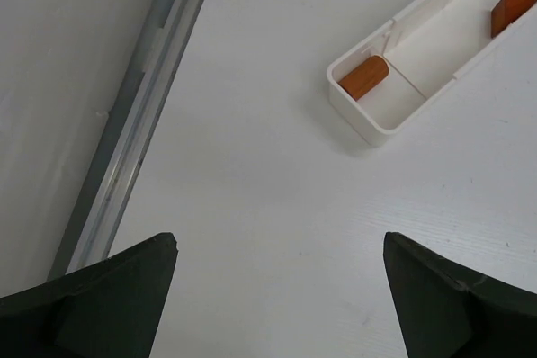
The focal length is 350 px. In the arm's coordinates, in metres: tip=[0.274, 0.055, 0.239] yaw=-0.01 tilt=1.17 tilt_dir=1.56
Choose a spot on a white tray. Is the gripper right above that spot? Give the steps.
White tray: pixel (438, 37)
Spot straight below the gripper: (281, 277)
Gap right in the image ≈ 0.197 m
Gap up in the image ≈ 0.294 m
Image right, in the arm's axes = (cos(yaw), sin(yaw)) = (cos(-0.01), sin(-0.01)) = (1.000, -0.010)
Image up, in the arm's axes = (-sin(yaw), cos(yaw)) = (0.010, 1.000)
Move = gap right × image right + gap up × image up = 0.197 × (1.000, -0.010) + 0.294 × (0.010, 1.000) = (0.200, 0.292) m
Goal = tip + move = (0.274, 0.055) + (0.200, 0.292) = (0.474, 0.347) m
Distance to move = √(0.200² + 0.292²) = 0.354 m
Lined up (within 0.02 m)? 0.354 ≥ 0.02, so no
